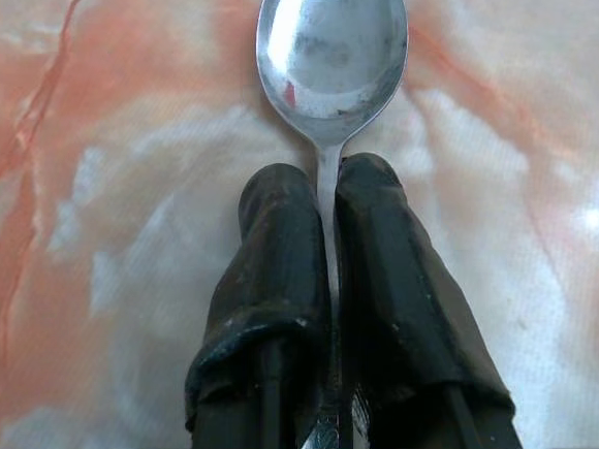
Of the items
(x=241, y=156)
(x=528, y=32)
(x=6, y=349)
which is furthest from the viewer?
(x=528, y=32)

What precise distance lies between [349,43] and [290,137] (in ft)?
0.113

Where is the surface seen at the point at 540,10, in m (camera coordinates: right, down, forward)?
(0.078, -0.069, 0.135)

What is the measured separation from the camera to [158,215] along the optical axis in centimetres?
10.4

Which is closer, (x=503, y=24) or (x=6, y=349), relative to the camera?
(x=6, y=349)

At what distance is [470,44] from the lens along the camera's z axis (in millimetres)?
126

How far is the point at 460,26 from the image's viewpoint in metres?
0.128

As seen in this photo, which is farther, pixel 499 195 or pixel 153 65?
pixel 153 65

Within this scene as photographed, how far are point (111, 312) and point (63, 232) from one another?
0.97 inches

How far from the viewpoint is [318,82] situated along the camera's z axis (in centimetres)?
12.2

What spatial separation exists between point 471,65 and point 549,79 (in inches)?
0.93

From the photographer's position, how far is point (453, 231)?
0.331 ft

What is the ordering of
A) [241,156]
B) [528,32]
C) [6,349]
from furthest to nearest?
[528,32]
[241,156]
[6,349]

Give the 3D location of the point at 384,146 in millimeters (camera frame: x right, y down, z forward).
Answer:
(23, -21, 113)

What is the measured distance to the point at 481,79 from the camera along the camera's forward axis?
12.1 centimetres

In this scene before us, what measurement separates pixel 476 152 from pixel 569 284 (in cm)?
3.9

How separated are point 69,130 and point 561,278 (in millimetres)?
130

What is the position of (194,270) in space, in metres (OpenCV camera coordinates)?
(-0.024, 0.011, 0.097)

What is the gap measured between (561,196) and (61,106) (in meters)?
0.137

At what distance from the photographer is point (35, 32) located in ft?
0.439

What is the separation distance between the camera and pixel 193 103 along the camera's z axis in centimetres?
11.8

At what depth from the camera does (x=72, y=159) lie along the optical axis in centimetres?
11.2
